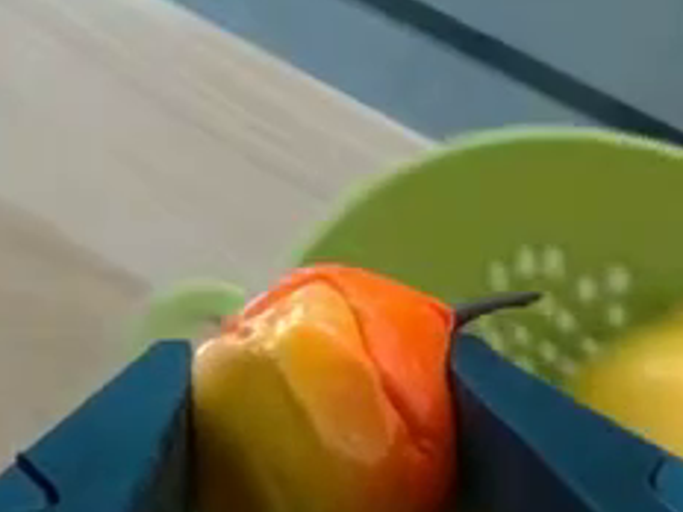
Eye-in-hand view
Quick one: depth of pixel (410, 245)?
~20.1cm
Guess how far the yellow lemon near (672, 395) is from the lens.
~20.4cm
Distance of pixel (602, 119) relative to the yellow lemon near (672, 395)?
~162.4cm
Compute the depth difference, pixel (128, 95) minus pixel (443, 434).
~18.1cm
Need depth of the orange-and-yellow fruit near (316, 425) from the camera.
~9.1cm
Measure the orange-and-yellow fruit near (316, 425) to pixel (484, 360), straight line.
~2.0cm
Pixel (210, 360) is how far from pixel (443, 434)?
~2.4cm
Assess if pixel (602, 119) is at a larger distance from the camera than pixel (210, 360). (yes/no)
yes
